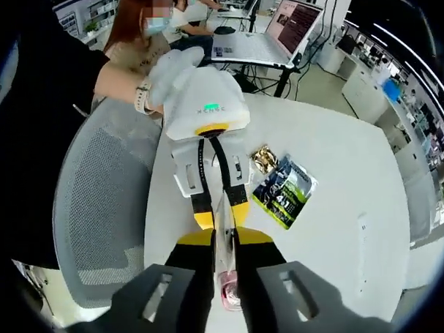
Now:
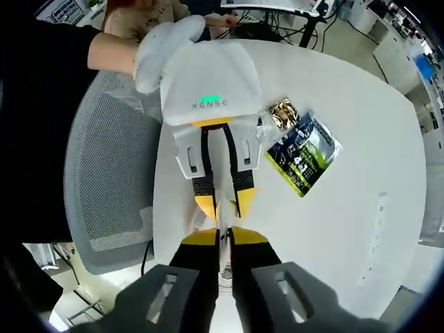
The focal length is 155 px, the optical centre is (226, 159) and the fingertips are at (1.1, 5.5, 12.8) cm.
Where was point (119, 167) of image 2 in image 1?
[111, 206]
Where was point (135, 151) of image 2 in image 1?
[126, 194]
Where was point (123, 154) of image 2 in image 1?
[115, 194]
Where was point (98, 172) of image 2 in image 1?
[90, 207]
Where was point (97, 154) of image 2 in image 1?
[90, 190]
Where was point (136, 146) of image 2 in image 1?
[127, 190]
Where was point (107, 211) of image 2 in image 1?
[96, 246]
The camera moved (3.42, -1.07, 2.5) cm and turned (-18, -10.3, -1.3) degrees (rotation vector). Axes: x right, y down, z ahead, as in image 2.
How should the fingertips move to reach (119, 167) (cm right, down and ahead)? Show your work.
In image 1: (111, 206)
Lens distortion: too large to triangulate
Depth ≈ 25.0 cm
Right of the camera ≈ -20.9 cm
Down from the camera ≈ 1.5 cm
Offset = (right, down, depth) - fingertips = (-20.9, 1.5, 25.0) - (1.1, 5.5, 12.8) = (-22.0, -4.0, 12.2) cm
Between the fingers? no
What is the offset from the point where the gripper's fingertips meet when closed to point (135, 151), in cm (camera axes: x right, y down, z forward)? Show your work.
In image 1: (126, 194)
Lens distortion: too large to triangulate
Depth ≈ 28.3 cm
Right of the camera ≈ -18.9 cm
Down from the camera ≈ -1.7 cm
Offset = (right, down, depth) - fingertips = (-18.9, -1.7, 28.3) - (1.1, 5.5, 12.8) = (-20.0, -7.2, 15.5) cm
Between the fingers? no
